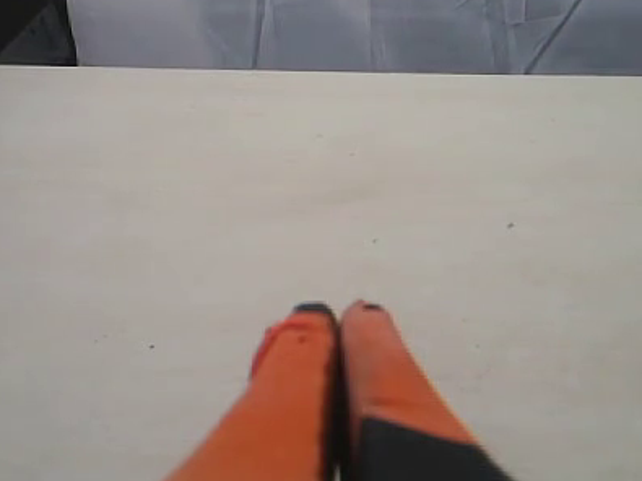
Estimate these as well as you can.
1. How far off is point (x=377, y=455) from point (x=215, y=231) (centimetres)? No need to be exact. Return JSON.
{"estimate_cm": 41}
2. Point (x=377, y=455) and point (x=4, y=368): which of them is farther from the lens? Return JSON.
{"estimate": "point (x=4, y=368)"}
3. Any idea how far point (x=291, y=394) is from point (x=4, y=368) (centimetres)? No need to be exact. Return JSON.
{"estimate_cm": 35}
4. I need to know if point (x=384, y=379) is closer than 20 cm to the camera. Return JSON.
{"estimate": true}
